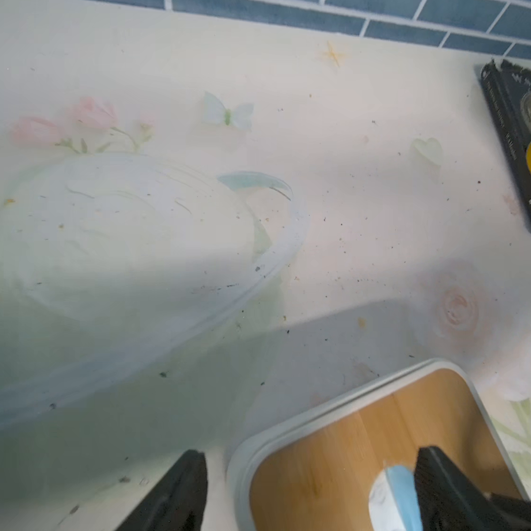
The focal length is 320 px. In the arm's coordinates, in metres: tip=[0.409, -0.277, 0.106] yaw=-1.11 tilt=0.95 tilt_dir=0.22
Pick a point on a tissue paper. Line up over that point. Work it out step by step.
Tissue paper: pixel (391, 499)
Where the gripper would land: (285, 449)
Offset right in the image ≈ 0.045 m
Offset up in the image ≈ -0.018 m
Image right, in the arm's axes = (cos(yaw), sin(yaw)) = (cos(-1.11), sin(-1.11)) = (0.445, -0.896)
Image up, in the arm's axes = (-sin(yaw), cos(yaw)) = (0.896, 0.445)
Move = offset right · image right + offset up · image up = 0.045 · (0.445, -0.896) + (-0.018) · (0.896, 0.445) = (0.004, -0.048) m
Target = tip + move = (0.409, -0.277) + (0.004, -0.048) = (0.413, -0.325) m
Distance to move = √(0.004² + (-0.048)²) = 0.048 m
Already lined up (within 0.02 m)? 0.048 ≥ 0.02, so no
